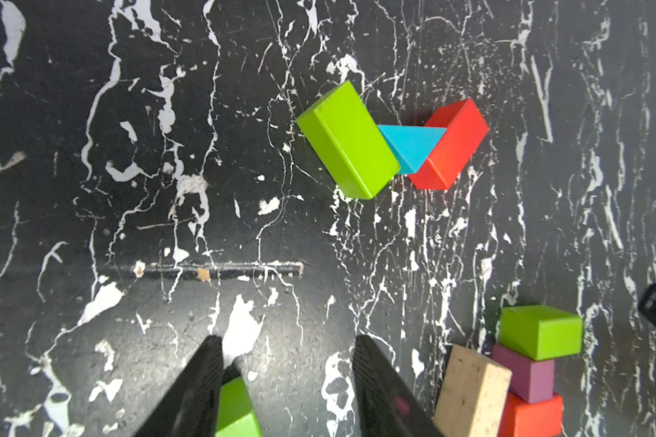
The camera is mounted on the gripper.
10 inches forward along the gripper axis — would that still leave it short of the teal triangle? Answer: No.
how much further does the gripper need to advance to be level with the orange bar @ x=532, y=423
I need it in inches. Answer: I'd say 2 inches.
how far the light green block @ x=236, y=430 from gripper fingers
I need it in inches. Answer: I estimate 3 inches.
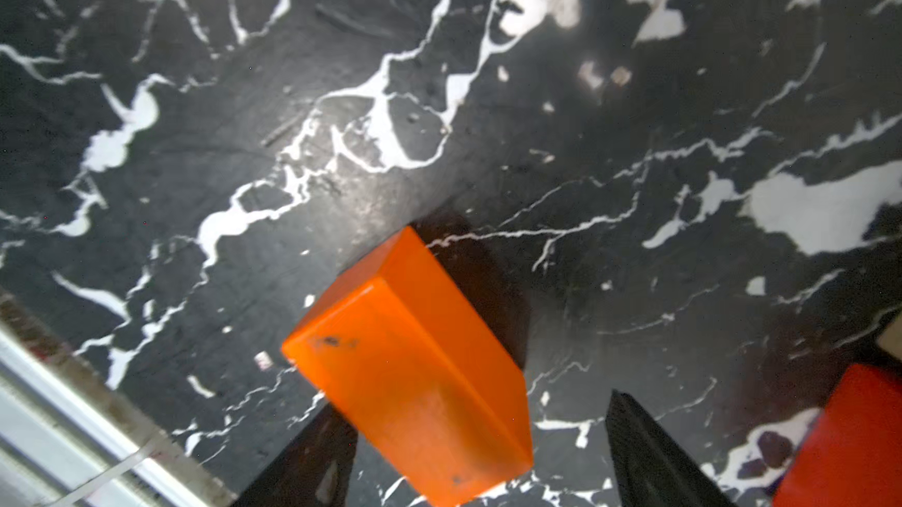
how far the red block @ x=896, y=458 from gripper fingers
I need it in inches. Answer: I estimate 4 inches.
